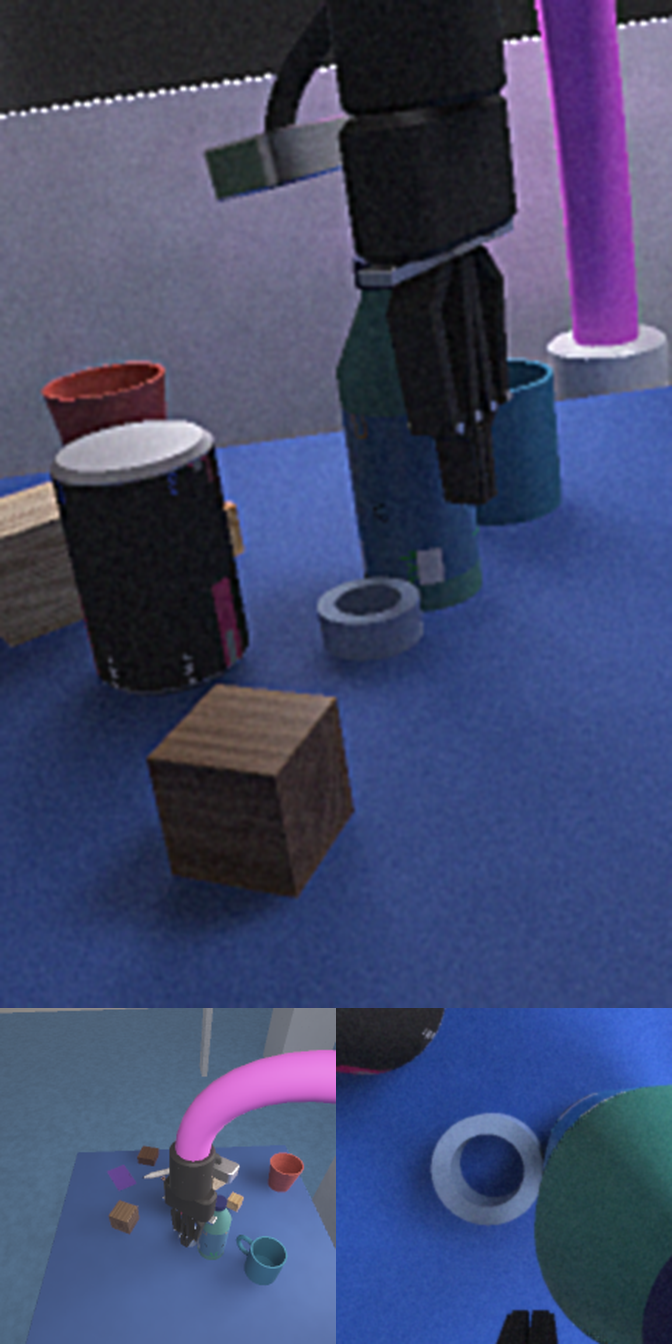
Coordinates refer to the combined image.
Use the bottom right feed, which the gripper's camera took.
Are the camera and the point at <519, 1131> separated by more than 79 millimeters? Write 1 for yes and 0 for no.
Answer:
1
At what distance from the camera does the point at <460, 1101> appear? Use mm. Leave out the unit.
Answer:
207
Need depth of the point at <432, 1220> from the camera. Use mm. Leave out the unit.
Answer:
219
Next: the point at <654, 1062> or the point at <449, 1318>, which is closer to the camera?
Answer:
point at <654, 1062>
